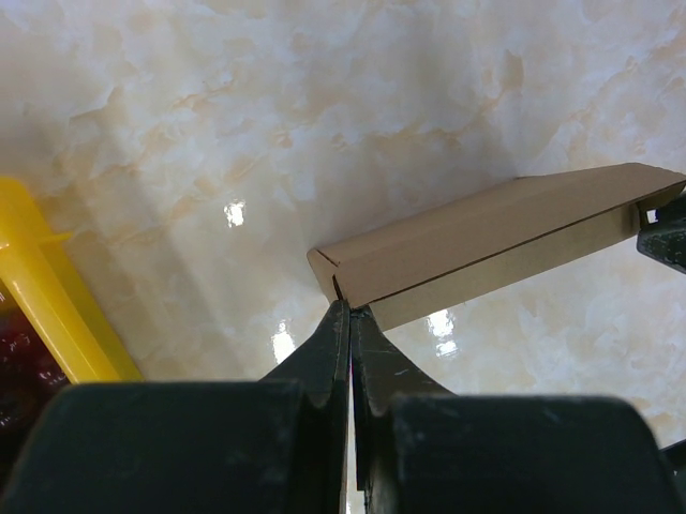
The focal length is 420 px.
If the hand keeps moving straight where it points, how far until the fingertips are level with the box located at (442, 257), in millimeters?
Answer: 9 mm
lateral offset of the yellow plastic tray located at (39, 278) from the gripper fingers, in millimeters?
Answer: left 113 mm
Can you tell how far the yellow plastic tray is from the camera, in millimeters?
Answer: 150 mm
